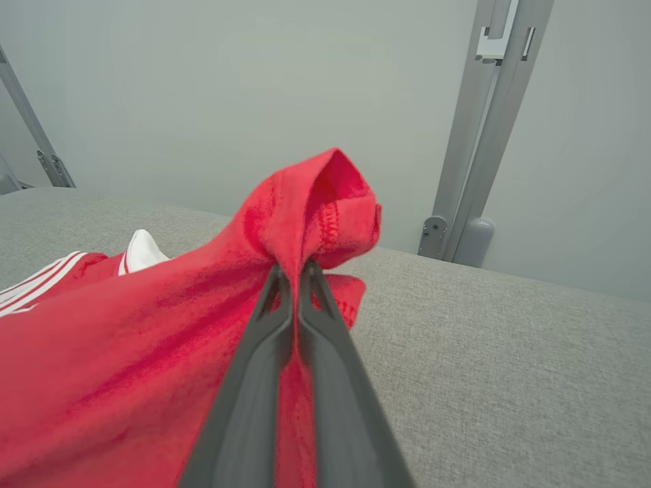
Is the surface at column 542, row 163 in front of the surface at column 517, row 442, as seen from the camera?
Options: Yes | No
No
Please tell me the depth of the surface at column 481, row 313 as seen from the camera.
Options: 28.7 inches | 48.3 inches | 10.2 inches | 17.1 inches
10.2 inches
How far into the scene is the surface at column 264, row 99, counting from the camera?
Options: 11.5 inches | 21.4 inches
21.4 inches
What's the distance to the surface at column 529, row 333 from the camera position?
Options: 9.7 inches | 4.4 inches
9.7 inches
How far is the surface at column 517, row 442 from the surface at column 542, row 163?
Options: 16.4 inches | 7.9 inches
16.4 inches
